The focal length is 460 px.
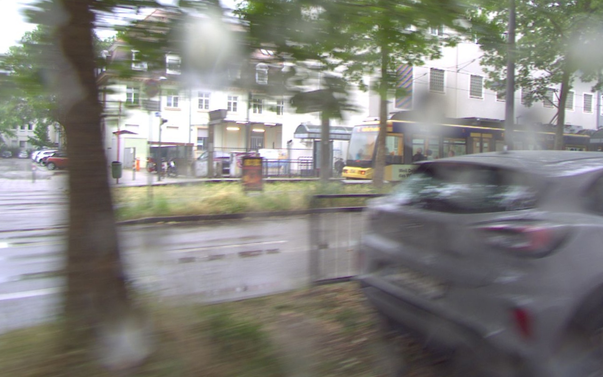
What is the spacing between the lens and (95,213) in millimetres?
2599

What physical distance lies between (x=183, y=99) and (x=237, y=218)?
708cm

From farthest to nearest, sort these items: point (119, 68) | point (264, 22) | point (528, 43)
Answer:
point (528, 43)
point (119, 68)
point (264, 22)

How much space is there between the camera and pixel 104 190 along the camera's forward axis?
8.59ft

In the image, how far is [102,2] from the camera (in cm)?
235

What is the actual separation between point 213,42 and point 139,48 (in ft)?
2.87

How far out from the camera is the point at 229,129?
178 feet

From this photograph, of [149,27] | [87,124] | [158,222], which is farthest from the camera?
[158,222]

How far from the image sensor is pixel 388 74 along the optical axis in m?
28.6

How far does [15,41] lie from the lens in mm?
3094

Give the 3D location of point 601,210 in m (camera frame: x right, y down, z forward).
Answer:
(1.80, 0.13, 2.80)

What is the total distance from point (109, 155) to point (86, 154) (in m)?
0.12

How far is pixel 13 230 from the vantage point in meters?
8.45

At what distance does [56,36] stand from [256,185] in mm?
9933

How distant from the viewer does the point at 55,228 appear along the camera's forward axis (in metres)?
8.62

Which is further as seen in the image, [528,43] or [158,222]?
[158,222]

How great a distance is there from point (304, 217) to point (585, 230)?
939 centimetres

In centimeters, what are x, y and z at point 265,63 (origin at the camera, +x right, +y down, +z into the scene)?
(-29, -97, 362)

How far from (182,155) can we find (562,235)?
24.1m

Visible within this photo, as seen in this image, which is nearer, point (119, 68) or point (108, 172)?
point (108, 172)

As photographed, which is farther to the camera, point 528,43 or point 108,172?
point 528,43

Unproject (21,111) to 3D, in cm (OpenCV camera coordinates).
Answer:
(-197, -52, 317)

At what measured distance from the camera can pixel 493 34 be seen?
3.85 m
